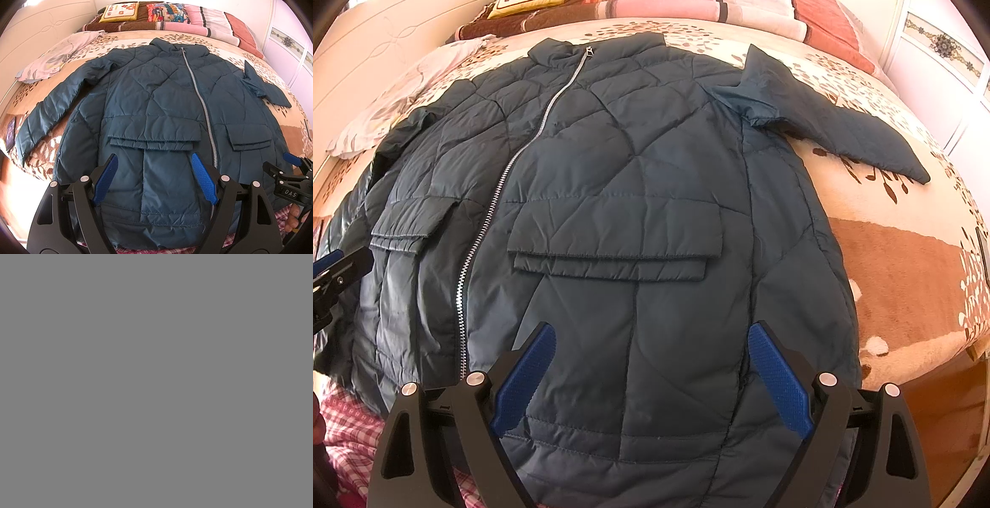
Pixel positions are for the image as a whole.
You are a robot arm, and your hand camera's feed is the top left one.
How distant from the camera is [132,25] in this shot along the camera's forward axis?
67.3 centimetres

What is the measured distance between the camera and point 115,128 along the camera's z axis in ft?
0.573

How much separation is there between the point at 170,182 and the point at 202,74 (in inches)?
11.62

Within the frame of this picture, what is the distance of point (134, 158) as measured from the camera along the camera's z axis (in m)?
0.159

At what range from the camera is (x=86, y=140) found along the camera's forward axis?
0.549 feet

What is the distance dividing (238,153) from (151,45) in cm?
43.4

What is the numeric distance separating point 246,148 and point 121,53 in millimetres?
403

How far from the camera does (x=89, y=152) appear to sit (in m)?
0.162

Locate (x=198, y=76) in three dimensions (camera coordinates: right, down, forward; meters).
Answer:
(0.118, -0.131, 0.288)

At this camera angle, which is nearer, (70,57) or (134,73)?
(134,73)

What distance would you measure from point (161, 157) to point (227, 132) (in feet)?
0.418

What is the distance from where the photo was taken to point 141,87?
22.8 cm

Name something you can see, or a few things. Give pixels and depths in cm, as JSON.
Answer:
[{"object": "bed", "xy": [234, 50], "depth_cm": 58.3}, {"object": "big flap pocket", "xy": [154, 131], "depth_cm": 16.9}]

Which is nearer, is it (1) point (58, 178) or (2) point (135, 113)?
(1) point (58, 178)

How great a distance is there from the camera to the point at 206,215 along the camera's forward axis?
0.394 feet

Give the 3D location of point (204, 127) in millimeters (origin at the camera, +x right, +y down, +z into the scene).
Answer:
(82, 4, 185)

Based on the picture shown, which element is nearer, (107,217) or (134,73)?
(107,217)

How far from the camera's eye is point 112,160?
95 millimetres
